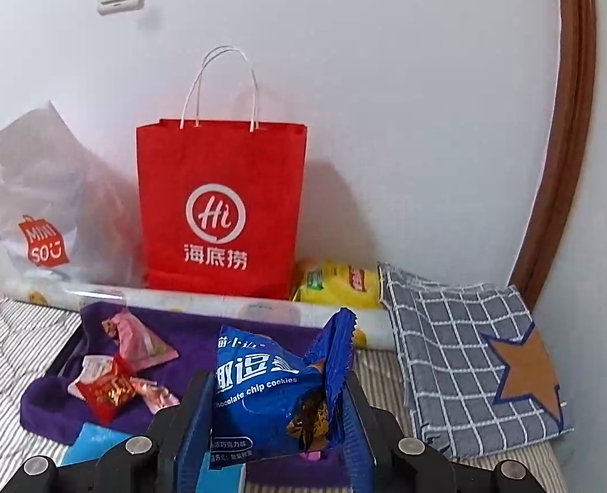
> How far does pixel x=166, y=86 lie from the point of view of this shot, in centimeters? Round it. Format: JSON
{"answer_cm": 50}
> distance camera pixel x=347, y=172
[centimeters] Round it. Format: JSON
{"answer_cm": 57}
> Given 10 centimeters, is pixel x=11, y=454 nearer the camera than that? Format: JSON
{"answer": false}
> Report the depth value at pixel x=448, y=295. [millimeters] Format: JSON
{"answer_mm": 523}
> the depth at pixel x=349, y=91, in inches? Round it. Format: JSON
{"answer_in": 20}
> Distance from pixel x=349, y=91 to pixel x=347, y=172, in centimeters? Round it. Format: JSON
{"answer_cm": 13}
